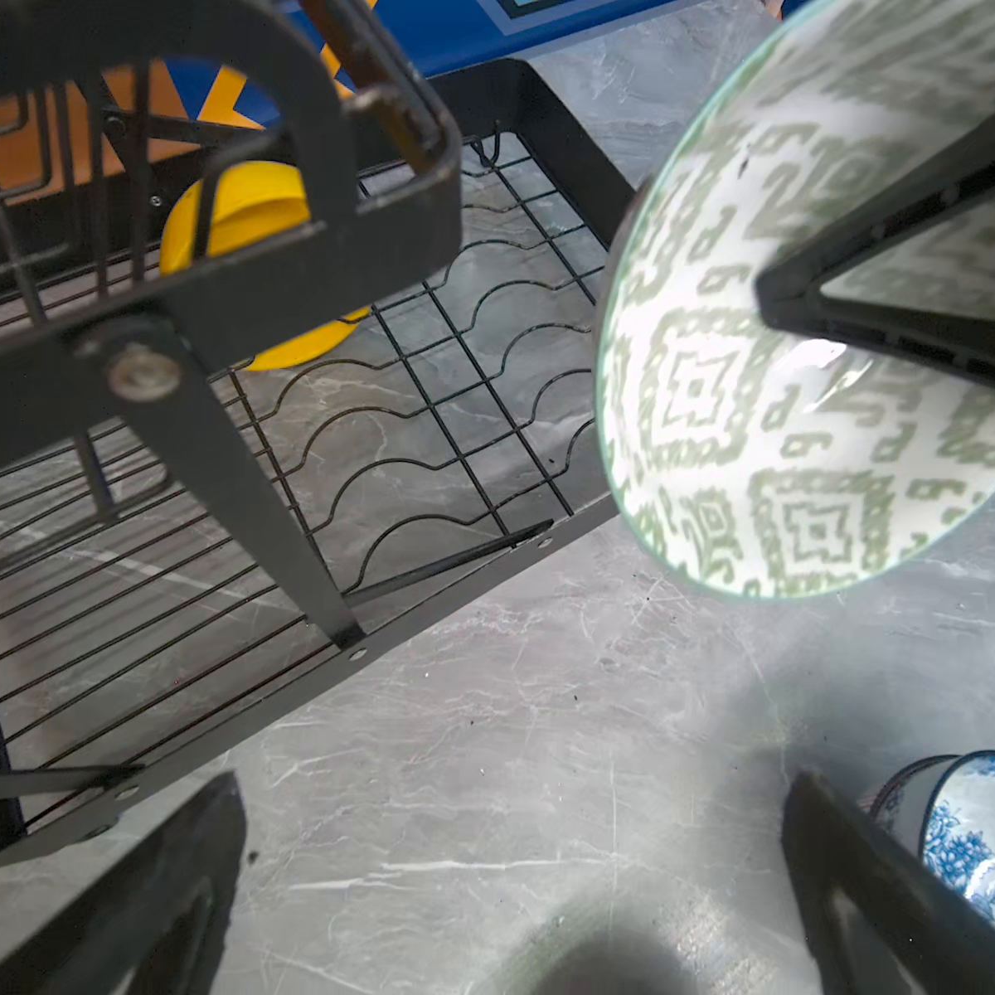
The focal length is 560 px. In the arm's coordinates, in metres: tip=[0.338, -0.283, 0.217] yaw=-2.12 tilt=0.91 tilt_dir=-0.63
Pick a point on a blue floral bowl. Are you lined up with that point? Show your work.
Blue floral bowl: pixel (982, 817)
Going straight down, the gripper lands at: (470, 780)
Error right in the picture ≈ 0.234 m
Error up in the picture ≈ -0.015 m
Picture right, in the arm's axes = (cos(yaw), sin(yaw)) = (cos(-2.12), sin(-2.12)) = (-0.522, -0.853)
Picture up, in the arm's axes = (-sin(yaw), cos(yaw)) = (0.853, -0.522)
Move = error right * picture right + error up * picture up = 0.234 * (-0.522, -0.853) + (-0.015) * (0.853, -0.522) = (-0.135, -0.192) m
Goal = tip + move = (0.338, -0.283) + (-0.135, -0.192) = (0.203, -0.475) m
Length of the move = sqrt((-0.135)^2 + (-0.192)^2) = 0.235 m
Lined up (within 0.02 m)? 0.235 >= 0.02, so no
